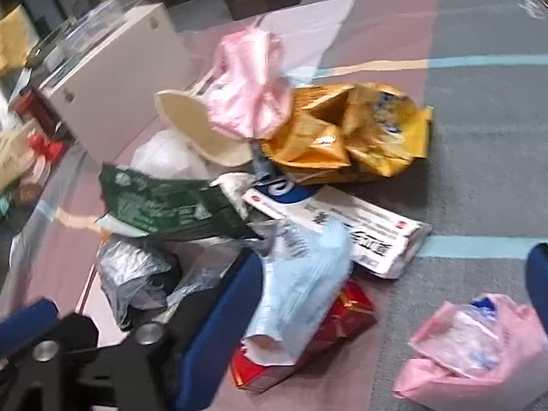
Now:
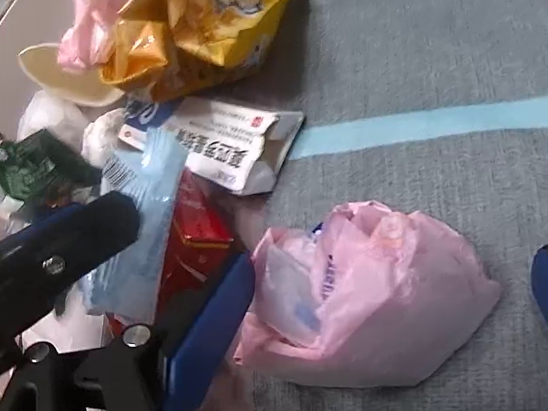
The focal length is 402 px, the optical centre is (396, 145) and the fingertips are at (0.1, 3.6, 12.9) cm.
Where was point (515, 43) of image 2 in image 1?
out of view
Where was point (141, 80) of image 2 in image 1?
[311, 169]
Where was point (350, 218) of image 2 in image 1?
[504, 304]
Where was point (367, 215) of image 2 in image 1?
[509, 303]
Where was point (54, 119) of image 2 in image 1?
[180, 164]
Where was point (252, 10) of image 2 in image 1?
[393, 129]
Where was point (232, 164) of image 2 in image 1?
[376, 253]
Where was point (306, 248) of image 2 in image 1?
[476, 318]
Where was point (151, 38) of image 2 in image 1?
[331, 139]
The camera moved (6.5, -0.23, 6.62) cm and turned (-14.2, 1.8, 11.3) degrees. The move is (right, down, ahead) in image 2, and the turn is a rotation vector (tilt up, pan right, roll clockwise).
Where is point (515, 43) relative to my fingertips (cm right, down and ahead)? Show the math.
Match in image 1: out of view, so can't triangulate
Estimated depth ≈ 18.9 cm
Right of the camera ≈ 5.9 cm
Down from the camera ≈ -5.1 cm
Offset = (right, down, depth) − fingertips = (5.9, -5.1, 18.9) − (0.1, 3.6, 12.9) = (5.8, -8.7, 6.0) cm
Between the fingers? no
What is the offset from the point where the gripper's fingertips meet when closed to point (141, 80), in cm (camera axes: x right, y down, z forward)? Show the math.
Match in image 1: (311, 169)
Lens distortion: too large to triangulate
Estimated depth ≈ 16.6 cm
Right of the camera ≈ -12.5 cm
Down from the camera ≈ -3.2 cm
Offset = (right, down, depth) − fingertips = (-12.5, -3.2, 16.6) − (0.1, 3.6, 12.9) = (-12.6, -6.8, 3.7) cm
Between the fingers? no
